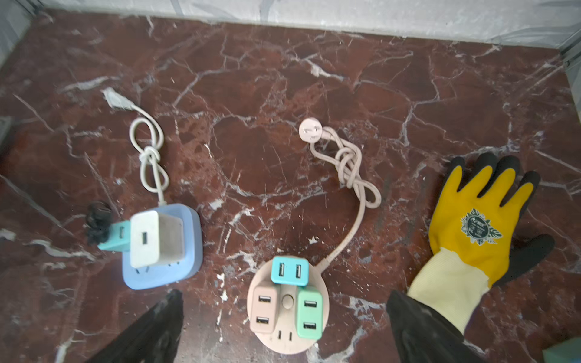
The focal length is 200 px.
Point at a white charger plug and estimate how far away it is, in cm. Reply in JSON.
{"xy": [147, 239], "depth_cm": 22.6}
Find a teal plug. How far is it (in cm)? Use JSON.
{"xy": [289, 270], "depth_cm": 22.0}
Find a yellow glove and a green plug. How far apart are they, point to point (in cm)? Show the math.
Yellow glove: at (478, 226), depth ≈ 26.7 cm
Green plug: at (310, 314), depth ≈ 20.7 cm
Offset across the image ≈ 23.9 cm
Depth offset = 26.7 - 20.7 = 6.0 cm
Straight-line distance = √(offset across the image² + depth offset²) = √(23.9² + 6.0²) = 24.6 cm
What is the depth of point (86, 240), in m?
0.316
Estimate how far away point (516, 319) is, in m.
0.259
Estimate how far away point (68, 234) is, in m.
0.319
